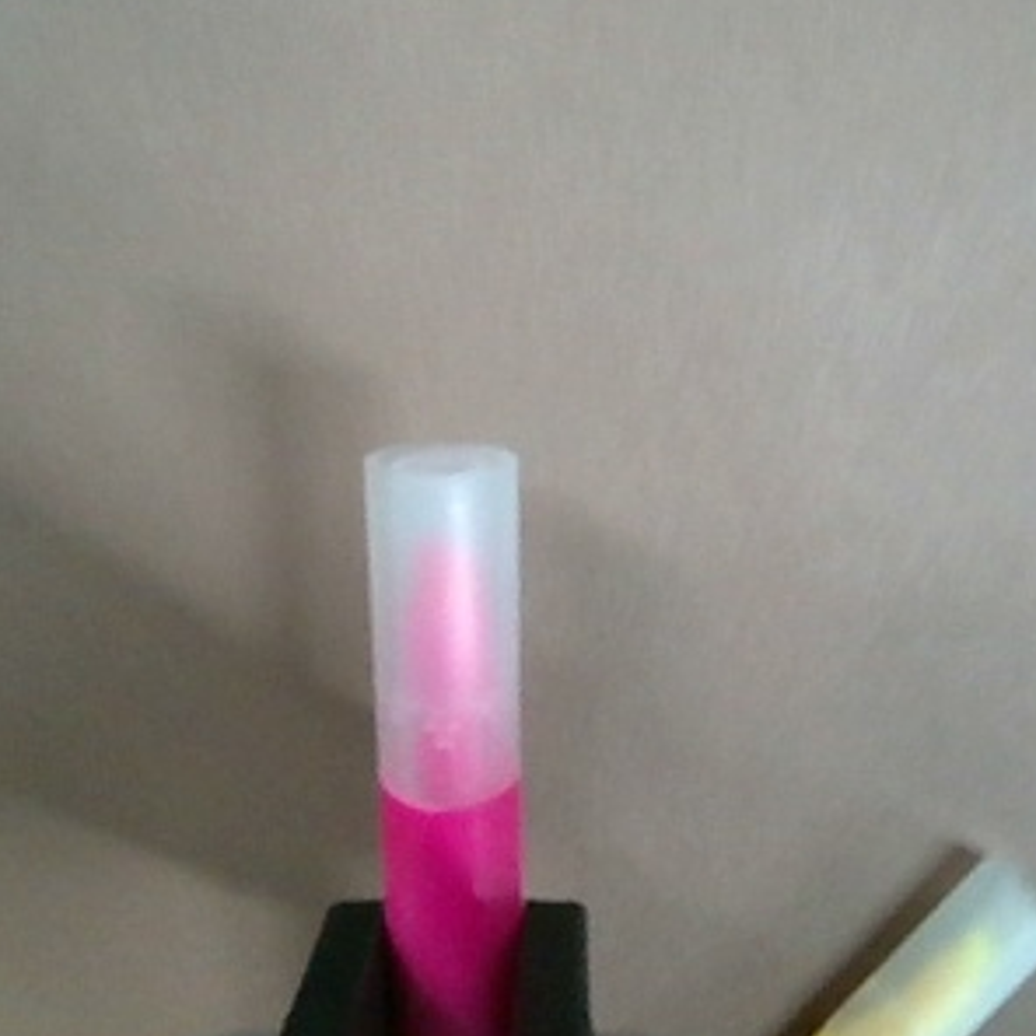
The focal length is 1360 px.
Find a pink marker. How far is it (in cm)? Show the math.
Location: (446, 831)
Endpoints: (383, 902), (523, 900)
Apparent size = sqrt((523 - 383)^2 + (902 - 900)^2) = 140 px
Real size ≈ 1.5 cm
Distance from the camera = focal length * real size / apparent size = 1360 * 1.5 / 140 = 14.6 cm
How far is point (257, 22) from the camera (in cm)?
16.2
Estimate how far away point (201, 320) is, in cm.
17.1
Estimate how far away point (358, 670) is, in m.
0.183
